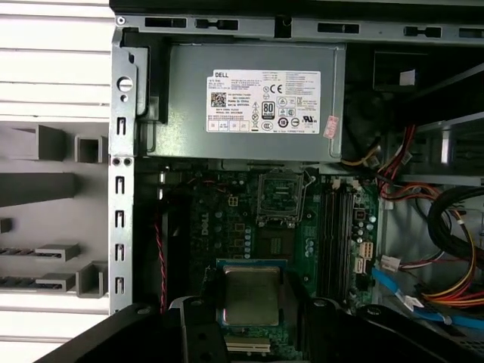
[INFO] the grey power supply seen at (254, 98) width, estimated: 7.8 centimetres
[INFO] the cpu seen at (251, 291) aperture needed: 2.8 centimetres
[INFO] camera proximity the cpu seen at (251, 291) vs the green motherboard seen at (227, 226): the cpu
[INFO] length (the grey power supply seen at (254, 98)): 11.9 centimetres
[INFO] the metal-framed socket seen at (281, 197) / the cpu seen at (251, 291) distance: 19.9 centimetres
